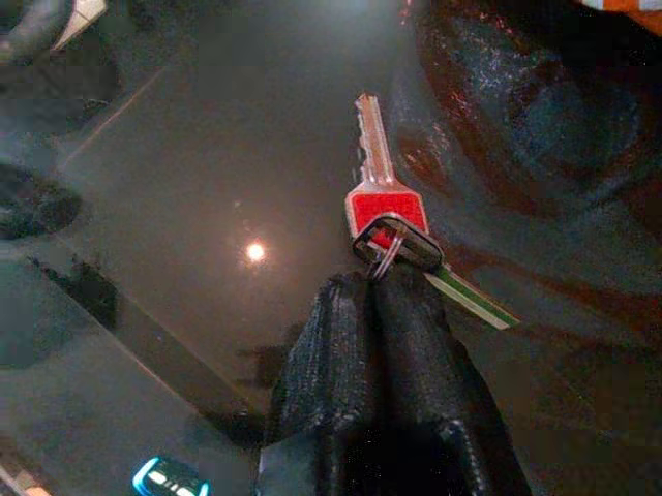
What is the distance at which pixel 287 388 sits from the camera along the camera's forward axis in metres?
0.068

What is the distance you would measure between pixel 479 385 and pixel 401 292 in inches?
0.89

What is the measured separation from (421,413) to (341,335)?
0.057 feet

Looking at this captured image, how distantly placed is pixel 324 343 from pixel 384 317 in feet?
0.045

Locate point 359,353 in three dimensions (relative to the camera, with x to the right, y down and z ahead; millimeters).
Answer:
(4, 18, 66)

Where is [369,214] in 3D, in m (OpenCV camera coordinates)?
(0.011, -0.008, 0.116)

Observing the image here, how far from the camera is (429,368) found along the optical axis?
6.4 cm

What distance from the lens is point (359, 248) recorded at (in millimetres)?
113

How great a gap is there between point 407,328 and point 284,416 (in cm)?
2.5

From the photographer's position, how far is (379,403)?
6.2 centimetres

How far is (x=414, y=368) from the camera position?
6.4 centimetres

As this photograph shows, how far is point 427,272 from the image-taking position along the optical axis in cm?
11.2

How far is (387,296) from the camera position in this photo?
0.270 feet

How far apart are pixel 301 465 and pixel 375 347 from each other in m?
0.022

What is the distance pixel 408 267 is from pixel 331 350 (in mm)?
36

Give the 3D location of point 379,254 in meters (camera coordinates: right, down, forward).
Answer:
(0.012, 0.003, 0.104)

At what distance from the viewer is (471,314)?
119mm

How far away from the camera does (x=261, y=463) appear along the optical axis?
64 millimetres
